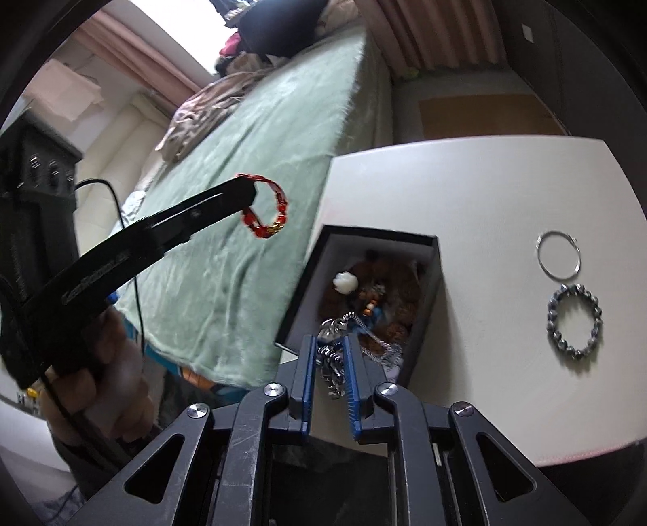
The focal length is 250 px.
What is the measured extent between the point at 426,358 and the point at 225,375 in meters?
0.233

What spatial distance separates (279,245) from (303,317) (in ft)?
0.479

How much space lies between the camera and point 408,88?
1.101 metres

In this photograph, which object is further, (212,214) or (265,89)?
(265,89)

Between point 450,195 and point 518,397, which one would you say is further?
point 450,195

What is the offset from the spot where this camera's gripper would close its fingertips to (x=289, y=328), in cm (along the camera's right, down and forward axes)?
(-3.2, 0.4, 7.2)

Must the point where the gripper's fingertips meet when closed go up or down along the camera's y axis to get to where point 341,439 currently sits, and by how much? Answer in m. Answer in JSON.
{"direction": "down", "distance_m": 0.104}

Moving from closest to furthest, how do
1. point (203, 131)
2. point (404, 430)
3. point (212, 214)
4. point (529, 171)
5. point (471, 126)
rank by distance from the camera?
point (404, 430) → point (212, 214) → point (529, 171) → point (471, 126) → point (203, 131)

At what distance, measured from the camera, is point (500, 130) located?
2.343 ft

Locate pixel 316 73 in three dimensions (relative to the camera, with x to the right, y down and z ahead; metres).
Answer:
(-0.037, -0.706, 0.646)

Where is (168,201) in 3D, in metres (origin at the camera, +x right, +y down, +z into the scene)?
(-0.621, -0.300, 0.797)

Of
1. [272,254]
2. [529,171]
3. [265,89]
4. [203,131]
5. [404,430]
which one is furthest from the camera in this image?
[203,131]

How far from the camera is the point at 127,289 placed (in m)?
0.659

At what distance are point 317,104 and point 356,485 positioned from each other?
97.0 cm

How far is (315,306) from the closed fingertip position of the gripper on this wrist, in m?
0.093

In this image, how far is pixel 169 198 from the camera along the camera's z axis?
0.800m

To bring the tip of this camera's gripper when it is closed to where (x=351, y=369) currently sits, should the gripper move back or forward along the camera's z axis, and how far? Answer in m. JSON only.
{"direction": "back", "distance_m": 0.039}

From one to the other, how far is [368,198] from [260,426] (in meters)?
0.275

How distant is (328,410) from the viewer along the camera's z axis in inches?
8.06

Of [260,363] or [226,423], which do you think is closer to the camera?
[226,423]

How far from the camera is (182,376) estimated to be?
0.336 m

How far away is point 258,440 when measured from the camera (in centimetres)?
5.6

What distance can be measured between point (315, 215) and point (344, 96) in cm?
38.0

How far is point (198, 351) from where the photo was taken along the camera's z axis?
0.326 meters

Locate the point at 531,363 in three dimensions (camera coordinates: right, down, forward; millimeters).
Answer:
(161, 67, 138)

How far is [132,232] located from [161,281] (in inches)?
21.22

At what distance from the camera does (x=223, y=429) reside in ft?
0.206
